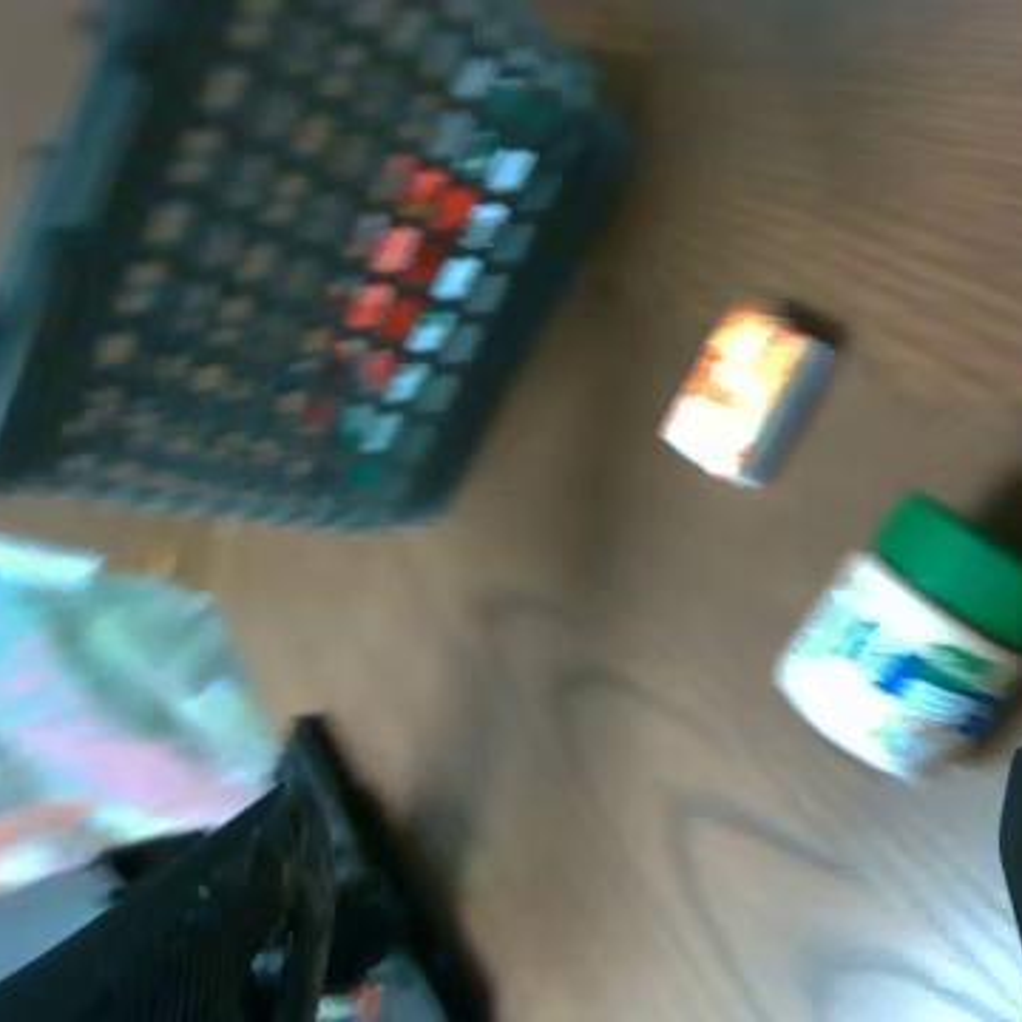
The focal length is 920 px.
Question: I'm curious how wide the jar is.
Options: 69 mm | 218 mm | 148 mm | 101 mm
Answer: 69 mm

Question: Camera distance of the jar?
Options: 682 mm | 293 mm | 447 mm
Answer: 293 mm

